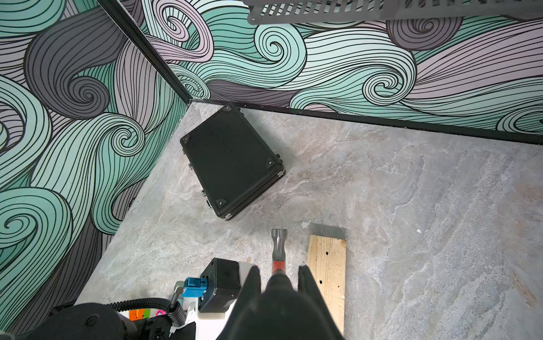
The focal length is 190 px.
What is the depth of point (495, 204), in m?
0.412
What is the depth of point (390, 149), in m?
0.511
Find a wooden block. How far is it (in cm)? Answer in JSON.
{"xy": [327, 250], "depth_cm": 40.6}
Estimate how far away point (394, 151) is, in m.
0.508
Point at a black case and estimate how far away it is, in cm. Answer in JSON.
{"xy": [236, 165], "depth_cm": 52.4}
